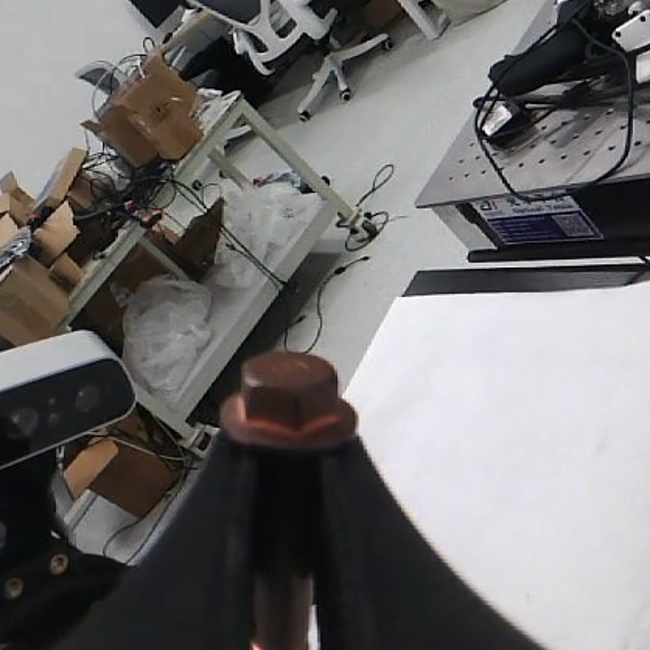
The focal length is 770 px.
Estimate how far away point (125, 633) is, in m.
0.069
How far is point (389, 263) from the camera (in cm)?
223.5
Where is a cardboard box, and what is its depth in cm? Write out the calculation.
Position in the image: (24, 307)
Edges: (1, 335), (51, 279)
Span in the image = √((51 − 1)² + (335 − 279)²) = 75 px
Actual span ≈ 18.5 cm
Depth = focal length × actual span / span in the image = 770 × 18.5 / 75 = 189.9 cm
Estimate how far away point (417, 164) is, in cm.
252.1
